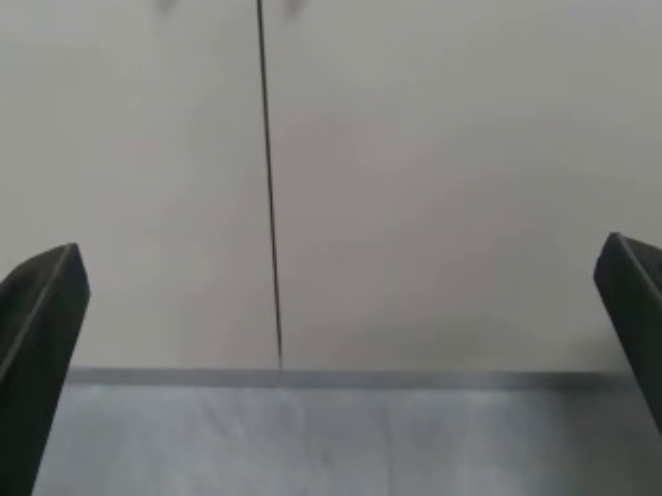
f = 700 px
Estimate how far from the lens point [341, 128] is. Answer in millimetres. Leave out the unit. 535
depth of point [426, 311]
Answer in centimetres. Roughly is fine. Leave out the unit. 70
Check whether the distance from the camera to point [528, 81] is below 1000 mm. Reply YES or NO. YES.
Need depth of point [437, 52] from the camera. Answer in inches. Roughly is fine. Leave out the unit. 19
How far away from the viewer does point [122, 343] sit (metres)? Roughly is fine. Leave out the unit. 0.72
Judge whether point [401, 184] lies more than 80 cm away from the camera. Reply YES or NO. NO.
